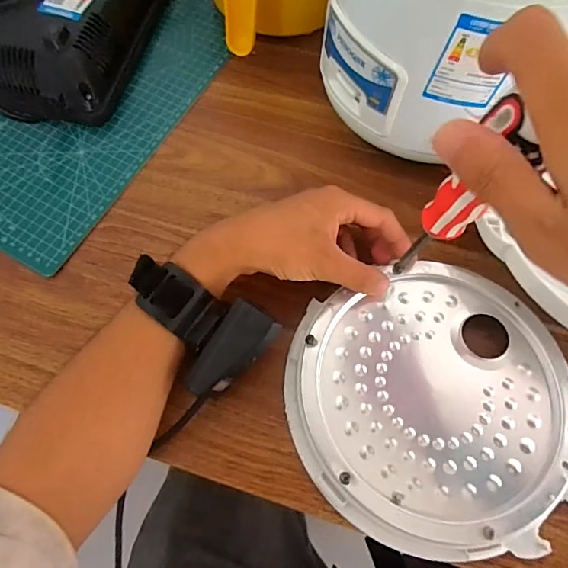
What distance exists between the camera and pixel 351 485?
0.305 m

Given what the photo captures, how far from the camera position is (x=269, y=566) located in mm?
457

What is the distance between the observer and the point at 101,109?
416 millimetres

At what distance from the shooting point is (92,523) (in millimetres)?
284

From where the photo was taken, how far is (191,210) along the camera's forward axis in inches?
15.42

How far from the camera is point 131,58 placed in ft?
1.452

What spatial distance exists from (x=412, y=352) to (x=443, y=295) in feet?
0.172

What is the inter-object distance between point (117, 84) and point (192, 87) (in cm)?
7.5

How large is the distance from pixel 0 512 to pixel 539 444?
0.332 m

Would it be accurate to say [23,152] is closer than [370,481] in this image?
No

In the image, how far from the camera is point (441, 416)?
32.3 cm

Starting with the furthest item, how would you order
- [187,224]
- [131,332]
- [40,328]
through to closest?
[187,224]
[40,328]
[131,332]

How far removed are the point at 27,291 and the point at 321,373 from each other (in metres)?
0.245

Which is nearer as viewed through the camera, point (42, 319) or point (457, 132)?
point (457, 132)

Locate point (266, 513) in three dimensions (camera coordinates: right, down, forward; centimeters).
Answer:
(-2.0, 23.4, 47.9)

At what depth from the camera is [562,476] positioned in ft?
0.994

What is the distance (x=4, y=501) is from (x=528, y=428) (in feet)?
1.077

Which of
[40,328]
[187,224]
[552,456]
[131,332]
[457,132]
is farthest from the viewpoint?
[187,224]

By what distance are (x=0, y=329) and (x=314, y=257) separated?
0.254 m

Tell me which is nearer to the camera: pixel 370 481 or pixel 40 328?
pixel 370 481

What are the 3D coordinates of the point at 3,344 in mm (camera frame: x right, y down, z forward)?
(-220, 47, 344)

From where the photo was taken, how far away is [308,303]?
360 millimetres

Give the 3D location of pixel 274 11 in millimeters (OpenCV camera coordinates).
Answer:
(-10, -264, 422)
